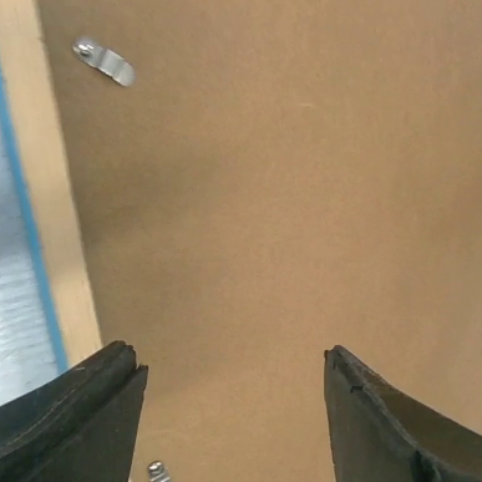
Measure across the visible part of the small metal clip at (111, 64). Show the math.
Actual span ≈ 2.2 cm
Edge pixels: (75, 42), (133, 78)
Span in pixels = √((133 − 75)² + (78 − 42)²) = 68 px
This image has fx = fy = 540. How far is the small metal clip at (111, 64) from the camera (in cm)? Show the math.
Depth = focal length × actual span ÷ span in pixels = 540 × 2.2 ÷ 68 = 17.5 cm
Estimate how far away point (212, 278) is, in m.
0.24
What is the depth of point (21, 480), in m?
0.07
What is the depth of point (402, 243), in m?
0.30
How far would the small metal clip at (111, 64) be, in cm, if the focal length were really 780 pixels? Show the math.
Depth = focal length × actual span ÷ span in pixels = 780 × 2.2 ÷ 68 = 25.2 cm
